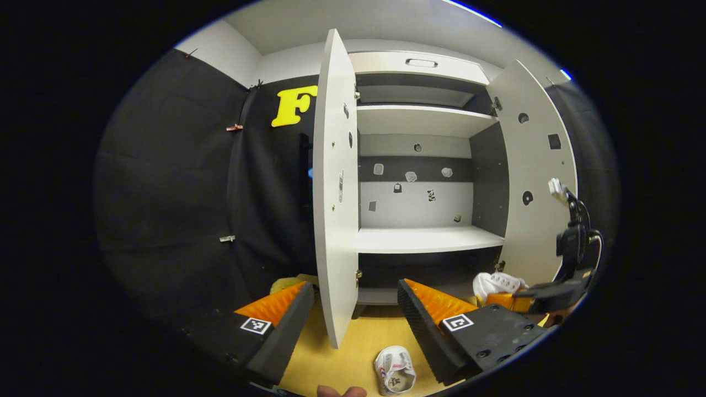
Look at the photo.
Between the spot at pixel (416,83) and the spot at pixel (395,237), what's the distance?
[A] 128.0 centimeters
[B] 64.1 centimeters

B

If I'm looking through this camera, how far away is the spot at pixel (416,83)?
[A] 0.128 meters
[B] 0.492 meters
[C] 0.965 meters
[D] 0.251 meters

B

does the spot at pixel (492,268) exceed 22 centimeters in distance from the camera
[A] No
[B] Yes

B

